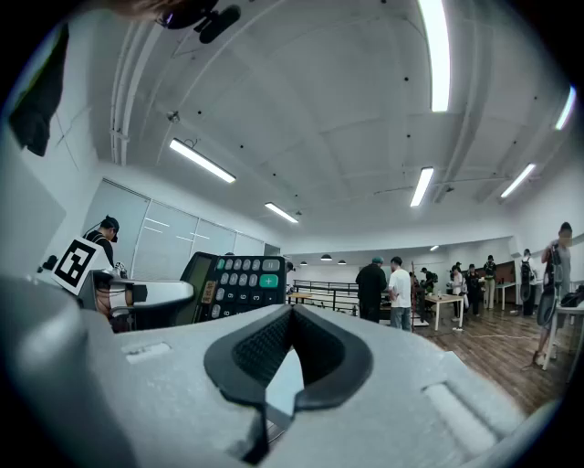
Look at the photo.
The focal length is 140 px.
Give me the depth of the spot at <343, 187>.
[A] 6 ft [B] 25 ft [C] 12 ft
C

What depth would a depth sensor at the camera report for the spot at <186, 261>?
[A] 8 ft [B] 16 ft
A

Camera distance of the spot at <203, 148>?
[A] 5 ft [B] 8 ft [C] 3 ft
B

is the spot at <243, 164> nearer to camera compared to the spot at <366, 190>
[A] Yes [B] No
A

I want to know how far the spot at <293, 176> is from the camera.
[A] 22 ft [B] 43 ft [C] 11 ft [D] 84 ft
C

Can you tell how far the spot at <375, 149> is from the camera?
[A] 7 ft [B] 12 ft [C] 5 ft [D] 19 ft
A

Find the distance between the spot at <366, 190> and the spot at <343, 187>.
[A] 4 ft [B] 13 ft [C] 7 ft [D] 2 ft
D

